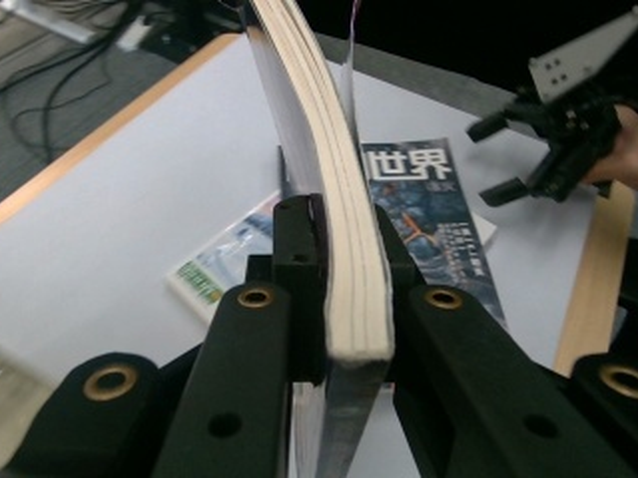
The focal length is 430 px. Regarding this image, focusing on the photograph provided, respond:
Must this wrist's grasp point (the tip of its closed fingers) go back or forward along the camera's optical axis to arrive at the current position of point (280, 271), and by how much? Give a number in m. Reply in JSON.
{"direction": "back", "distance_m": 0.029}

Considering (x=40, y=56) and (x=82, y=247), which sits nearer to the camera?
(x=82, y=247)

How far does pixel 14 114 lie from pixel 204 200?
4.654ft

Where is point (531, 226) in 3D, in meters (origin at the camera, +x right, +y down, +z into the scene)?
(0.219, -0.013, 0.458)

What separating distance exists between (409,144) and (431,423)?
0.433m

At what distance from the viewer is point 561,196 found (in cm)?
39.7

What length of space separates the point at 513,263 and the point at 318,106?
0.390 meters

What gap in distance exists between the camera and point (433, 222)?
0.419 m

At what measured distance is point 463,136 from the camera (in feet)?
1.737

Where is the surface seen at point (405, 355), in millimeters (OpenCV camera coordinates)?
(15, 21, 79)

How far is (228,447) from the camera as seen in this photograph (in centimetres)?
4.7

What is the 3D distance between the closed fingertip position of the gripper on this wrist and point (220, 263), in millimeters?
287

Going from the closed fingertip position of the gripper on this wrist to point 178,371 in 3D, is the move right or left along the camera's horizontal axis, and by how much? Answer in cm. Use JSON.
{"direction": "left", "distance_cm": 2.7}

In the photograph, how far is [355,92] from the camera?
56.4 centimetres

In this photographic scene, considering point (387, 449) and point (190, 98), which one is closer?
point (387, 449)

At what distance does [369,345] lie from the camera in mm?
66

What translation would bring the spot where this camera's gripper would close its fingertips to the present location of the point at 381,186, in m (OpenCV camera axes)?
(0.059, -0.055, 0.329)

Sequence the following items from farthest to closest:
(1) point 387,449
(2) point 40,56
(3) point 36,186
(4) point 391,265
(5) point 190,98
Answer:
(2) point 40,56, (5) point 190,98, (3) point 36,186, (1) point 387,449, (4) point 391,265

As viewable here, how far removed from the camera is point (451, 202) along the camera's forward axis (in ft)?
1.428

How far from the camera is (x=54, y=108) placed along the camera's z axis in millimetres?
1468

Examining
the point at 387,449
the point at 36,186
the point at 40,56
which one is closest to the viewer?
the point at 387,449

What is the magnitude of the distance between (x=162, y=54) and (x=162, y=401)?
1881 mm

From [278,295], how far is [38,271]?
39.8 centimetres

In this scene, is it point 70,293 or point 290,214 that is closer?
point 290,214

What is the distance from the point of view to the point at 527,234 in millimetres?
452

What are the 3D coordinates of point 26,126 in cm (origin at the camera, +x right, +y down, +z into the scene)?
(-99.2, -38.3, 140.7)

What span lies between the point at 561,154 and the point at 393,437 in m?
0.291
